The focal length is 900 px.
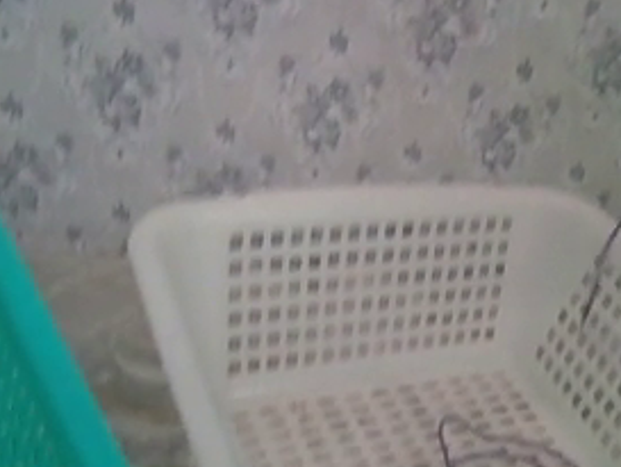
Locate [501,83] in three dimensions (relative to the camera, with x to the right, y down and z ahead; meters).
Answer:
(0.119, -0.093, 0.557)

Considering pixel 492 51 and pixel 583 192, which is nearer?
pixel 492 51

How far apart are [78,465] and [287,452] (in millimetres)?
158

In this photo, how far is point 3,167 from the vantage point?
568 mm

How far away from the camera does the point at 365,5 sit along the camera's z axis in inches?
20.73

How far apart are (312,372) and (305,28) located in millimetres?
195

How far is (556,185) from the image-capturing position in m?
0.60

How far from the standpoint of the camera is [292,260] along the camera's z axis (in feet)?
1.52

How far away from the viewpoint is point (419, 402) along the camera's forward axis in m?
0.49

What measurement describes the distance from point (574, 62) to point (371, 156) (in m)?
0.14

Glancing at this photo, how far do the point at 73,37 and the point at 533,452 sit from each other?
0.34m

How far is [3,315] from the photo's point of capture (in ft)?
1.22

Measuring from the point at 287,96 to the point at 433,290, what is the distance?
14.7 cm

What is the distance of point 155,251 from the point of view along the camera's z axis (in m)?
0.41

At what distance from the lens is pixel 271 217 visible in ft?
1.48

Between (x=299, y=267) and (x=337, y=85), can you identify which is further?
(x=337, y=85)

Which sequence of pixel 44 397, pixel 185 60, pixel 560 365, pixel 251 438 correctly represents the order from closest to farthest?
1. pixel 44 397
2. pixel 251 438
3. pixel 560 365
4. pixel 185 60

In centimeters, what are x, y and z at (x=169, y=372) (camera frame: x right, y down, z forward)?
(-5.2, 5.3, 34.7)

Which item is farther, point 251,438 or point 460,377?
point 460,377

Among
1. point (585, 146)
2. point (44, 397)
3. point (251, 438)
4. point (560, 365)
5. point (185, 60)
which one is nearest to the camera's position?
point (44, 397)

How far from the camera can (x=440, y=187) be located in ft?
1.61

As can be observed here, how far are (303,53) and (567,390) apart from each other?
0.812 ft

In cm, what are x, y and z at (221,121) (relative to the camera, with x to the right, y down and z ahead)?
(-5.0, -6.5, 56.0)
